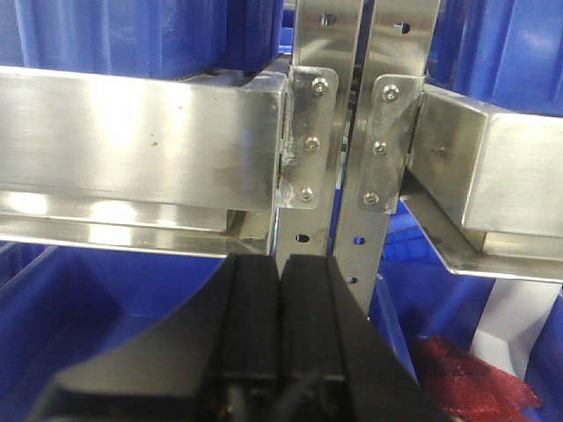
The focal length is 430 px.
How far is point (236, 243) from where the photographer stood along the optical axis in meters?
0.25

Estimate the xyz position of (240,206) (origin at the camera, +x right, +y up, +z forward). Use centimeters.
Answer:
(-1.7, -0.8, 23.3)

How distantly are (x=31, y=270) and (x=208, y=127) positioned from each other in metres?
0.69

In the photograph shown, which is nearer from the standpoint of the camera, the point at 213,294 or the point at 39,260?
the point at 213,294

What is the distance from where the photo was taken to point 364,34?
0.34 meters

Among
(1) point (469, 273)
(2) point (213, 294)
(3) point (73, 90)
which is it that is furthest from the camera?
(1) point (469, 273)

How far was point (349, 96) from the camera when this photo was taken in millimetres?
348

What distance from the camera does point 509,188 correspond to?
0.24 meters

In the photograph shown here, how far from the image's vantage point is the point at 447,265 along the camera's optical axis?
0.28 metres

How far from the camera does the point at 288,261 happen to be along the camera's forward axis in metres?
0.11

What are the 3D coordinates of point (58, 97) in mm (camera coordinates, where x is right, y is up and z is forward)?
(-109, 48, 225)

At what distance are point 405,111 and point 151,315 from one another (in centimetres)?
72.5

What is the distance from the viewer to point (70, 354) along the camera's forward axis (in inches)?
31.27

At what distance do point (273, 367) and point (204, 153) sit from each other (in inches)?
6.95

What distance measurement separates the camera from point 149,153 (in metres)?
0.24

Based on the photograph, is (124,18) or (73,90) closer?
(73,90)

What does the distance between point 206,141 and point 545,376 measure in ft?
2.90

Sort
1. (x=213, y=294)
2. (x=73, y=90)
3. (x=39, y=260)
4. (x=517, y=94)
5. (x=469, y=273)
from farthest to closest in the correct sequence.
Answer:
(x=39, y=260) → (x=517, y=94) → (x=469, y=273) → (x=73, y=90) → (x=213, y=294)

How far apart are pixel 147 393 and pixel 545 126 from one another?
244mm

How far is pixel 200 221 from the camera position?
0.817 ft

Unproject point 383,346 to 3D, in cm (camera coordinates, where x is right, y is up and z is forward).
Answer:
(2.0, -2.8, 8.0)

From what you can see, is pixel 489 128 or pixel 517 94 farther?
pixel 517 94

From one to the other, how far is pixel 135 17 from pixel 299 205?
19.2cm
